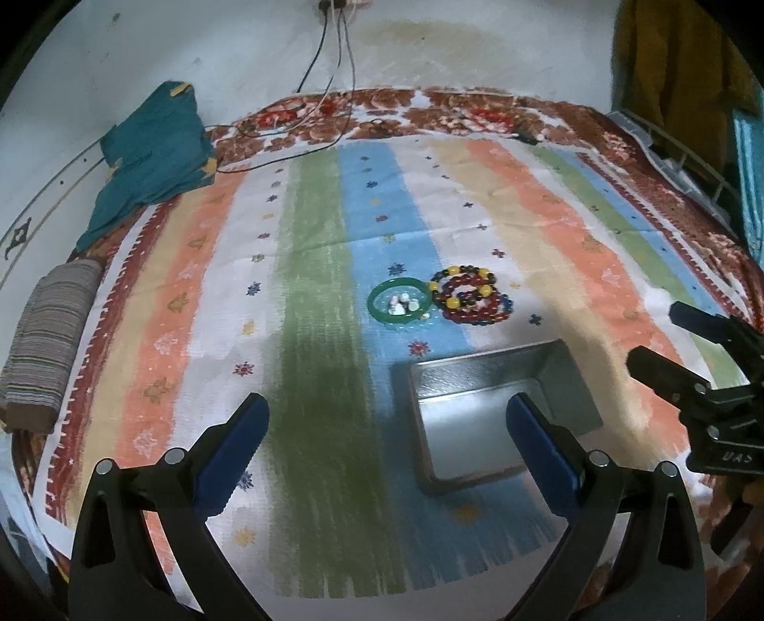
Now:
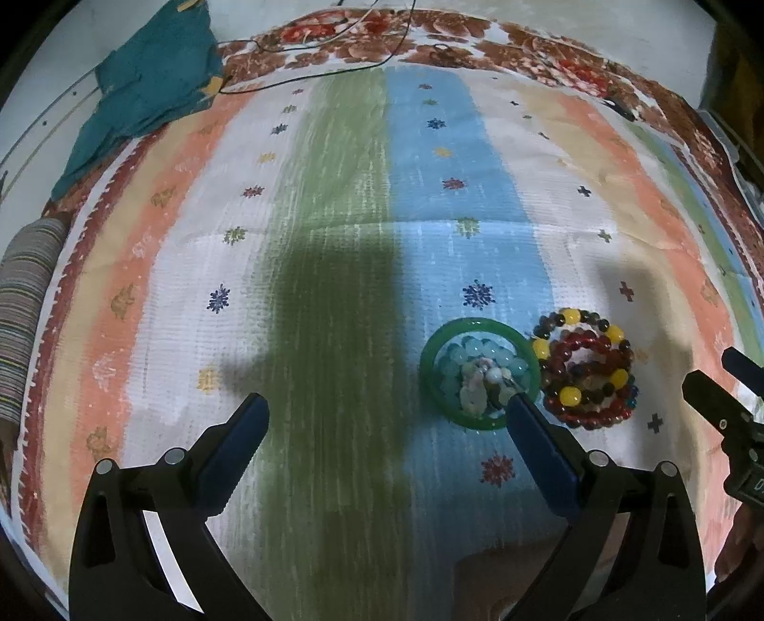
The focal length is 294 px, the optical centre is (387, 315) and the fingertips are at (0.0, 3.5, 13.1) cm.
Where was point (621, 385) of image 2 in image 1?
[488, 293]
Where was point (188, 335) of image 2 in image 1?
[233, 309]
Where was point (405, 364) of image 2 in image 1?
[359, 303]
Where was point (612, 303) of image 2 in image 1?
[485, 260]
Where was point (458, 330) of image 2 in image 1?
[387, 286]
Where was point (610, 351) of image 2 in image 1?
[481, 281]
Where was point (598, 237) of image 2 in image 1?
[476, 228]
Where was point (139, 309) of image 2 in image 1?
[195, 303]
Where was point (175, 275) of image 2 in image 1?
[219, 282]
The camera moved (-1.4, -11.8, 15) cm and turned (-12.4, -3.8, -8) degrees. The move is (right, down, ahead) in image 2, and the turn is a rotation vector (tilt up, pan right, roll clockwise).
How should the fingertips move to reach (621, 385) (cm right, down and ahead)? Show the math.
Same point in image 1: (488, 293)
Lens distortion: too large to triangulate
Depth by eye ~ 14.3 cm
Right of the camera ~ 15.4 cm
Down from the camera ~ 4.6 cm
From the fingertips = (right, down, depth) - fingertips = (15.4, 4.6, 14.3) - (0.0, 3.5, 13.1) = (15.4, 1.1, 1.2) cm
Would the fingertips close on that exact spot? no
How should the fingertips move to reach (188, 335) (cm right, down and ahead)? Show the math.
Same point in image 1: (233, 309)
Lens distortion: too large to triangulate
Depth by eye ~ 17.8 cm
Right of the camera ~ -14.4 cm
Down from the camera ~ 1.5 cm
From the fingertips = (right, down, depth) - fingertips = (-14.4, 1.5, 17.8) - (0.0, 3.5, 13.1) = (-14.4, -2.0, 4.7) cm
Would the fingertips close on that exact spot? no
